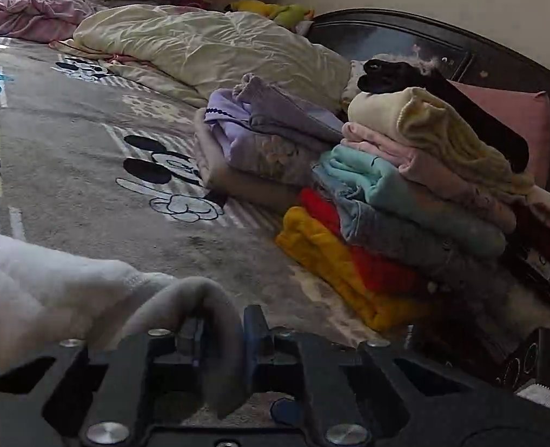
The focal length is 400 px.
**Question:** Any idea how far the pink pillow at (513, 117) is from the cream quilt at (216, 47)?
A: 1658 mm B: 784 mm
**Answer:** B

**Question:** How far are the pink sheet at (21, 9) and the surface at (201, 255) from each other?
A: 247 mm B: 531 mm C: 1142 mm D: 115 mm
**Answer:** C

**Question:** Find the depth of the pink pillow at (513, 117).
A: 882 mm B: 497 mm
**Answer:** A

